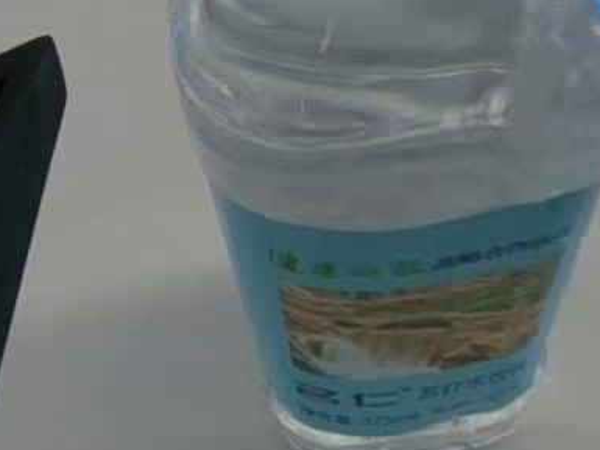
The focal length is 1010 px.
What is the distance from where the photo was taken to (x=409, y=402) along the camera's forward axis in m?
0.177

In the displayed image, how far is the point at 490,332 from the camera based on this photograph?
155 mm

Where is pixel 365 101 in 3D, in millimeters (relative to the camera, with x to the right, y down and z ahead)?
(7, -13, 108)

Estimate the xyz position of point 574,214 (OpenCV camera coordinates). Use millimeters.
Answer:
(37, -2, 132)

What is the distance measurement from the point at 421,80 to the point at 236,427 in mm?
128

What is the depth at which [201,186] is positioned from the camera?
0.249 m

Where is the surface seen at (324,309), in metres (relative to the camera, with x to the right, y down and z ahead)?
(0.004, 0.011, 0.140)

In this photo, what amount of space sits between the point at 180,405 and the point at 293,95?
12.7 cm

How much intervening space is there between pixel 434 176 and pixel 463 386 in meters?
0.071

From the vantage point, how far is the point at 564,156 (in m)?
0.116

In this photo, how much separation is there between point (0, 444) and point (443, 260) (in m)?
0.129

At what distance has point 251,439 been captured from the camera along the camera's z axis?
0.717 ft

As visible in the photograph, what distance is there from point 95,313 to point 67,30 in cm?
8.5

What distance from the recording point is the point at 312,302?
0.138m

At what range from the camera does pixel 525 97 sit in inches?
4.20

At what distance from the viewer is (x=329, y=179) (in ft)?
0.371

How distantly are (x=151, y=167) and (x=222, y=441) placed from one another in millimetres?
71

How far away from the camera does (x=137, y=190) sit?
24.9 centimetres
